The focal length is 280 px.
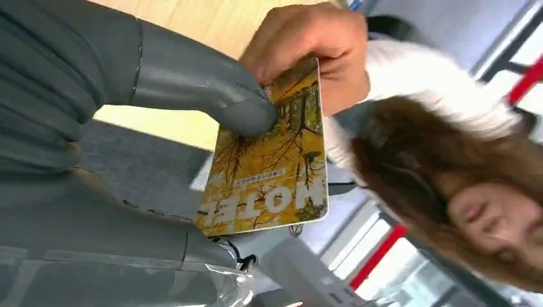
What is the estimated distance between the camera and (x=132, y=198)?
141.1 cm

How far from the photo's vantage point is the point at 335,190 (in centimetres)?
103.6
